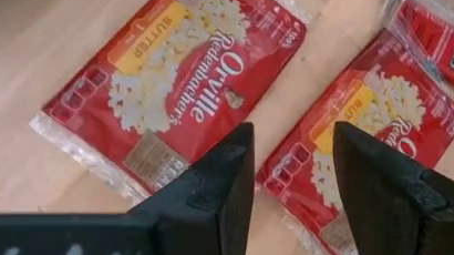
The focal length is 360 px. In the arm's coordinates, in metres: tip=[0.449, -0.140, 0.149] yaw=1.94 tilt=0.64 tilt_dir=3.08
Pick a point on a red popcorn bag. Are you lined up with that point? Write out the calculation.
Red popcorn bag: at (174, 82)
Going straight down, the gripper lands at: (215, 153)
Gap right in the image ~ -0.031 m
Gap up in the image ~ 0.045 m
Image right, in the arm's axes = (cos(yaw), sin(yaw)) = (cos(1.94), sin(1.94)) = (-0.361, 0.933)
Image up, in the arm's axes = (-sin(yaw), cos(yaw)) = (-0.933, -0.361)
Move = gap right * image right + gap up * image up = -0.031 * (-0.361, 0.933) + 0.045 * (-0.933, -0.361) = (-0.031, -0.045) m
Goal = tip + move = (0.449, -0.140) + (-0.031, -0.045) = (0.418, -0.185) m
Distance to move = sqrt((-0.031)**2 + (-0.045)**2) = 0.055 m
Lined up (within 0.02 m)? 0.055 >= 0.02, so no
